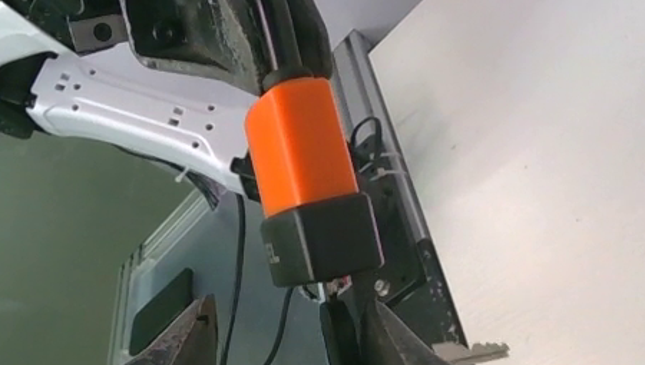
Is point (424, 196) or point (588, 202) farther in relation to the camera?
point (424, 196)

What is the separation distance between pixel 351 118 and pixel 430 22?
0.131m

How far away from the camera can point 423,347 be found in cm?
10.9

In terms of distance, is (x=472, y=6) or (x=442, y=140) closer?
(x=442, y=140)

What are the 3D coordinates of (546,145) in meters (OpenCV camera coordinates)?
(0.169, -0.027, 0.480)

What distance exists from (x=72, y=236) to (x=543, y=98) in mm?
1131

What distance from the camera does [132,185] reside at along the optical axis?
1276 mm

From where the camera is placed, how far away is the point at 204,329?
4.64 inches

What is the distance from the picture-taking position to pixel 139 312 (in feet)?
2.884

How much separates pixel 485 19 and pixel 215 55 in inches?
19.30

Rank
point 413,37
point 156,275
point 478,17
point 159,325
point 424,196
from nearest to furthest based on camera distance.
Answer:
1. point 424,196
2. point 478,17
3. point 413,37
4. point 159,325
5. point 156,275

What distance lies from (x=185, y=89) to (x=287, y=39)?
1.291 feet

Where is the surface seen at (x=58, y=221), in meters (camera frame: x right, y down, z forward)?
(-0.577, 0.085, 1.318)

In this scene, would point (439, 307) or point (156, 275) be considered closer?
point (439, 307)

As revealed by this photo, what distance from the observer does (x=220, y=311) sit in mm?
728

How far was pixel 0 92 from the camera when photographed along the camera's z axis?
50.7 cm

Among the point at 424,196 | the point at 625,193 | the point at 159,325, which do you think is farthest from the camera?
the point at 159,325

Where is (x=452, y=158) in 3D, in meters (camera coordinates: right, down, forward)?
(0.113, -0.020, 0.553)

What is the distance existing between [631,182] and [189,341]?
37.6 cm

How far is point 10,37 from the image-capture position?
0.408m

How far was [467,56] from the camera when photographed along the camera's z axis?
606 mm

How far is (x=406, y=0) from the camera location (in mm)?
790

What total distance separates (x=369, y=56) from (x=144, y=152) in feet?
1.076
